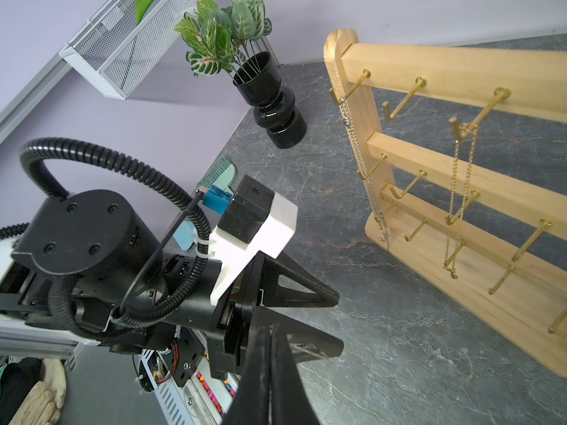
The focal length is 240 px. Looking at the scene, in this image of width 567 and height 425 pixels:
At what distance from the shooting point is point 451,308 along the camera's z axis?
0.31 metres

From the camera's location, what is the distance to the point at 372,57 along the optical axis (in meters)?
0.16

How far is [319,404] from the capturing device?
320mm

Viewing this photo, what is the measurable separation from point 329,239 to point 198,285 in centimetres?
28.4

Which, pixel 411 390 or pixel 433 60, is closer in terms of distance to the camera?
pixel 433 60

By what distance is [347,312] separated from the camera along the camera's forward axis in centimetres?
35.7

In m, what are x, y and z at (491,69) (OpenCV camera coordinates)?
(0.100, -0.065, 0.121)

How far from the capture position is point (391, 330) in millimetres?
324

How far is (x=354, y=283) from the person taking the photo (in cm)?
37.1

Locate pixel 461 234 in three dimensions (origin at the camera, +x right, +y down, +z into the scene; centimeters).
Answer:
(18.1, 2.1, 25.9)

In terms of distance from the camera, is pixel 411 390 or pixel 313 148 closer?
pixel 411 390

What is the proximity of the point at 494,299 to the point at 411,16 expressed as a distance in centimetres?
52.8

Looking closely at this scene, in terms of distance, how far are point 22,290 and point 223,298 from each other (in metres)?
0.14

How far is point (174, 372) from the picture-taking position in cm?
41.9

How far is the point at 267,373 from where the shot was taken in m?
0.07

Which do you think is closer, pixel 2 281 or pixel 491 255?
pixel 2 281

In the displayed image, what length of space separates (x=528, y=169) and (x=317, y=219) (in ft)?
0.96
